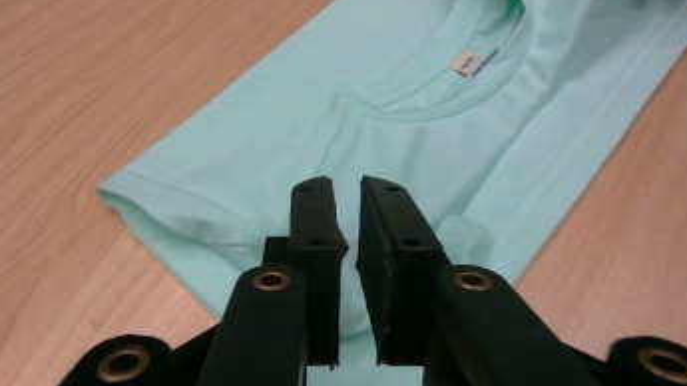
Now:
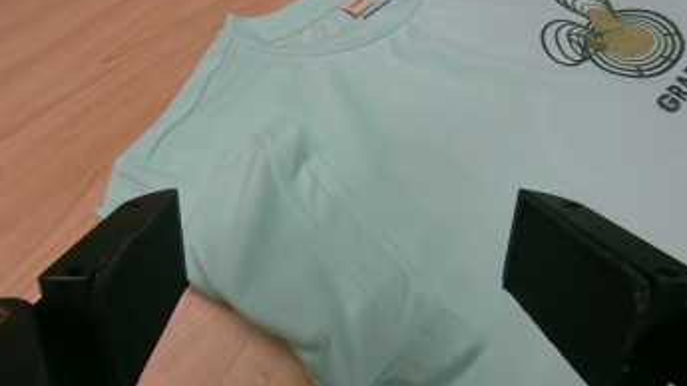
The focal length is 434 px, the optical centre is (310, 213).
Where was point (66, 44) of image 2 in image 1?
out of view
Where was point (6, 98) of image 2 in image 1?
out of view
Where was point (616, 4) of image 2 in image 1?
out of view
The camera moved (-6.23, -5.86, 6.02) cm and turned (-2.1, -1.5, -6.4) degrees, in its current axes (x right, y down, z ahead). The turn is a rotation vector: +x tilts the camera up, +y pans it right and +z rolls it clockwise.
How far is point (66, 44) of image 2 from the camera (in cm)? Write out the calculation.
Match in image 1: out of view, so can't triangulate
Depth by eye ~ 24.9 cm
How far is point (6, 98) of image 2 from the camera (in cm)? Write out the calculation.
Match in image 1: out of view, so can't triangulate
Depth by eye ~ 23.0 cm
